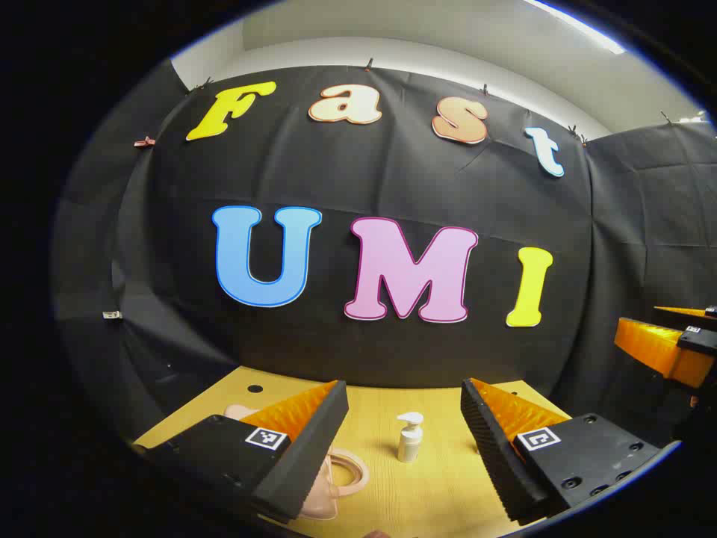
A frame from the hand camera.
(1) Depth ordering question: point 464,350 in front of the white pump bottle seen at 409,437 relative to the camera?
A: No
B: Yes
Solution: A
(2) Judge whether point 535,342 lies more than 43 centimeters away from the camera.
A: No
B: Yes
Solution: B
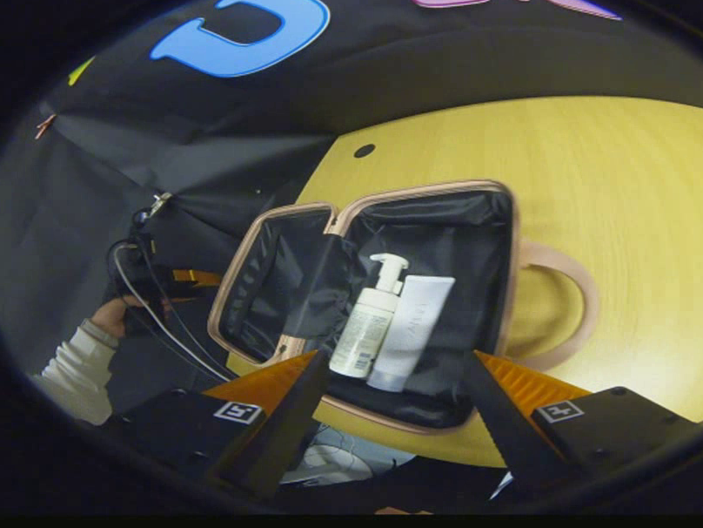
(3) Depth ordering question: point 599,352 in front of point 567,112 relative to the camera?
A: Yes
B: No
Solution: A
(4) Judge whether point 390,158 lies more than 100 centimeters away from the camera.
A: No
B: Yes
Solution: A
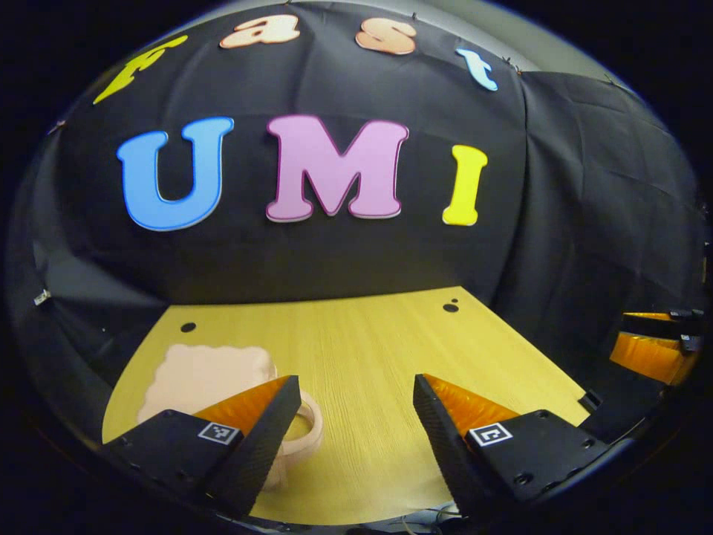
(5) Depth ordering question: the wooden desk seen at 359,349 in front of point 415,311 relative to the camera?
A: No
B: Yes
Solution: B
(6) Judge whether point 290,102 lies more than 88 centimeters away from the camera.
A: Yes
B: No
Solution: B
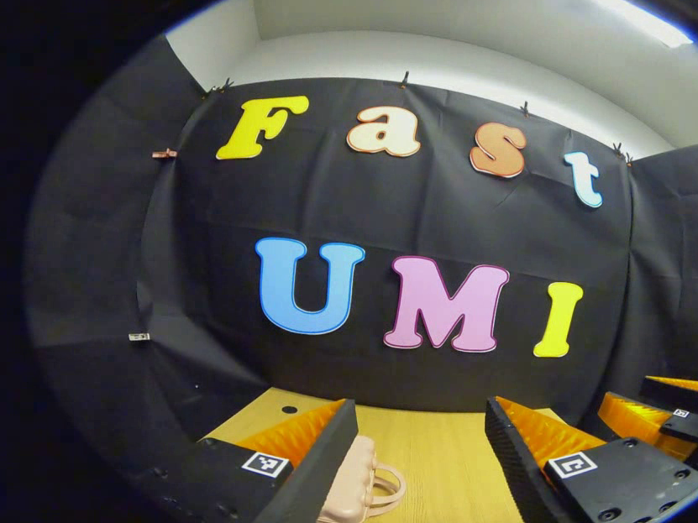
(7) Depth ordering question: point 474,276 in front of the tabletop seen at 440,484 relative to the camera?
A: Yes
B: No
Solution: B
(8) Judge whether point 565,101 lies more than 40 centimeters away from the camera.
A: Yes
B: No
Solution: A
